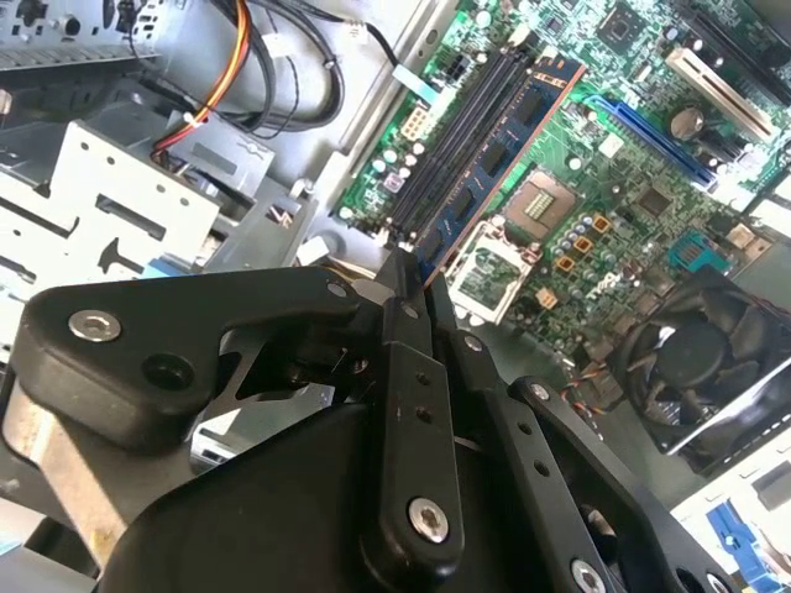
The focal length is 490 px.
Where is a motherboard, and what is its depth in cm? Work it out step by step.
Location: (564, 209)
Edges: (434, 55), (759, 255)
Span in the image = √((759 - 434)² + (255 - 55)²) = 382 px
Real span ≈ 25.2 cm
Distance from the camera = focal length × real span / span in the image = 490 × 25.2 / 382 = 32.3 cm
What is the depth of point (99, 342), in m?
0.067
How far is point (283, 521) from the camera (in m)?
0.061
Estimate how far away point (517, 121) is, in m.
0.140
